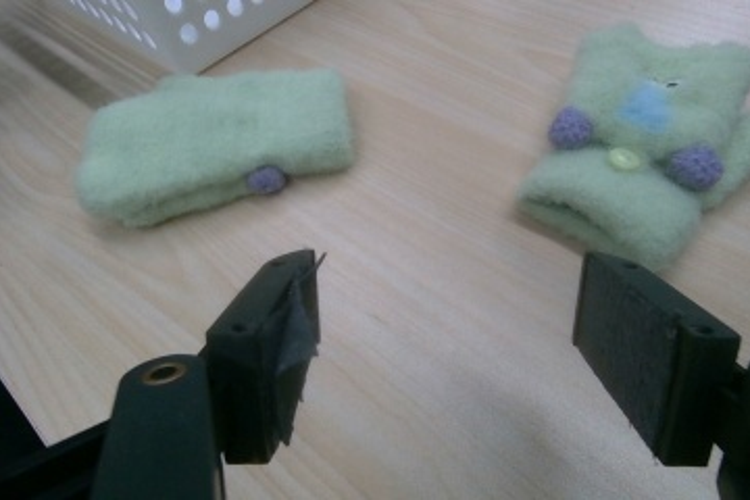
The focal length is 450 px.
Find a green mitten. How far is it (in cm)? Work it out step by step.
Pixel: (203, 142)
Opposite edges: (78, 173), (343, 100)
Span in the image = sqrt((343 - 78)^2 + (173 - 100)^2) = 275 px
Real span: about 11.1 cm
Distance from the camera = focal length * real span / span in the image = 450 * 11.1 / 275 = 18.2 cm
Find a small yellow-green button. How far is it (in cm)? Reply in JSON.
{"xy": [626, 161], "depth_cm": 16.0}
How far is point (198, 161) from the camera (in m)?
0.17
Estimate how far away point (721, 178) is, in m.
0.16
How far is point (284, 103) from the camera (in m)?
0.20
